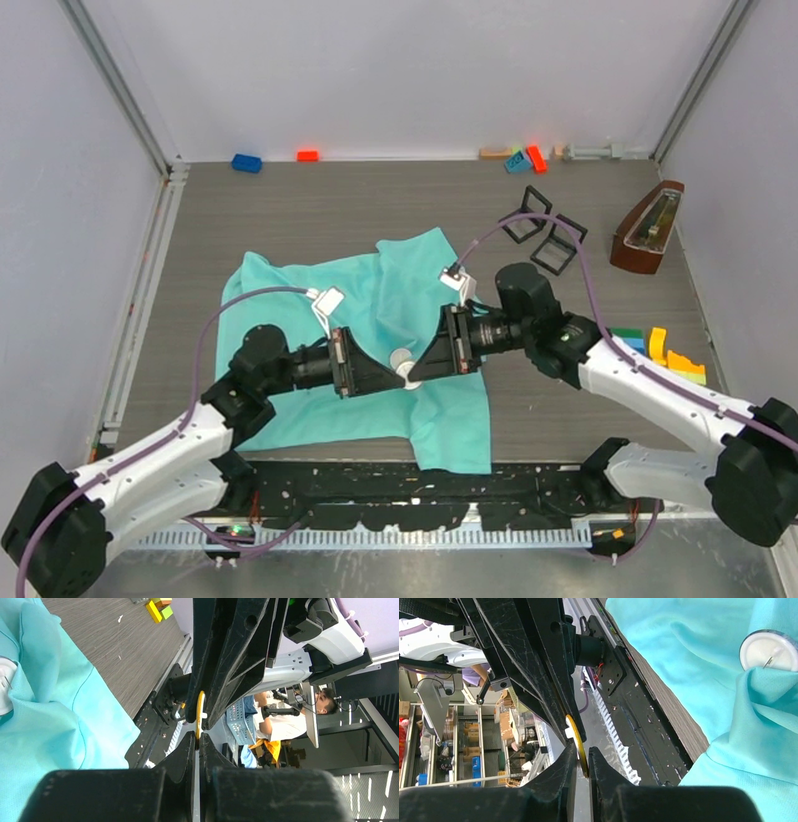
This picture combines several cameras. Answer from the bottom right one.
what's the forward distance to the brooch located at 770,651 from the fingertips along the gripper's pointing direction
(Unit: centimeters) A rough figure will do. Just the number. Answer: 5
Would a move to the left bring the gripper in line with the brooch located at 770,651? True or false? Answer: false
